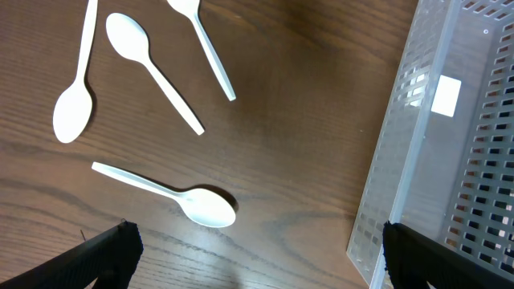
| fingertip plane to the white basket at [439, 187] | 18 centimetres |
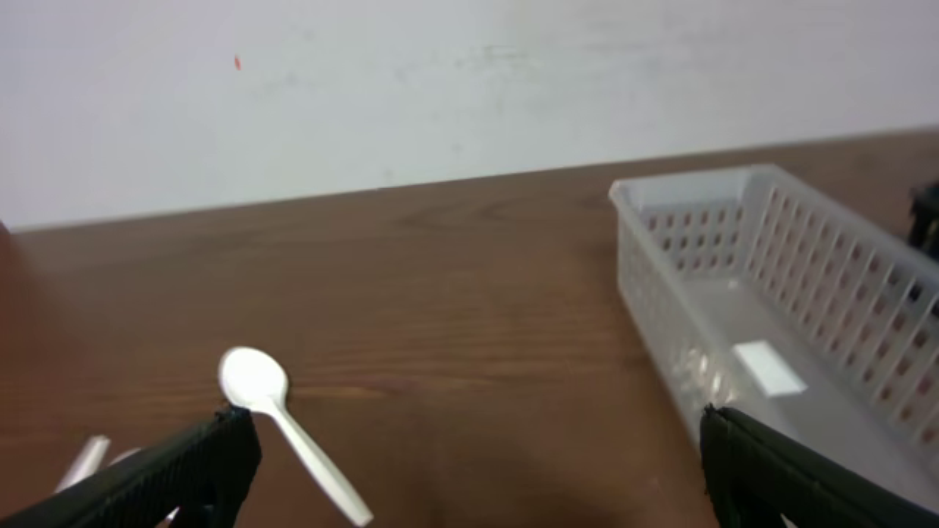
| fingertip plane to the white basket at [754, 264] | 26 centimetres |
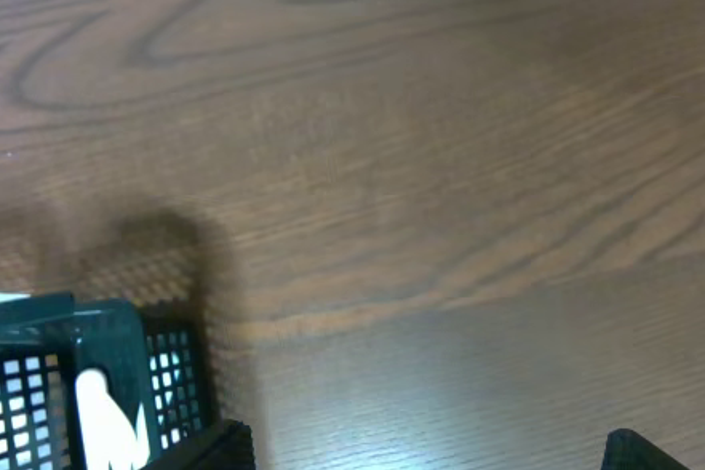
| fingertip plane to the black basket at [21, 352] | 23 centimetres |
